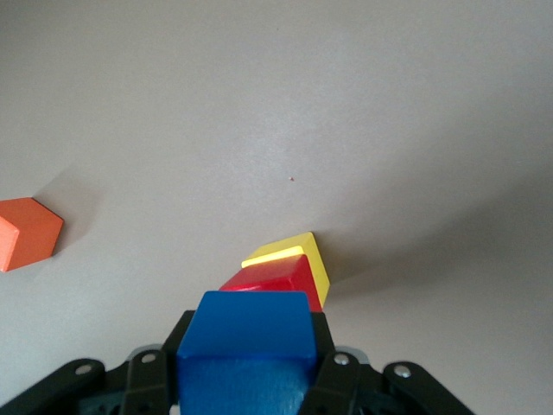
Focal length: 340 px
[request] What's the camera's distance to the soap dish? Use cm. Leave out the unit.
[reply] soap dish not visible
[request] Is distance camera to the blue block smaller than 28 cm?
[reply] yes
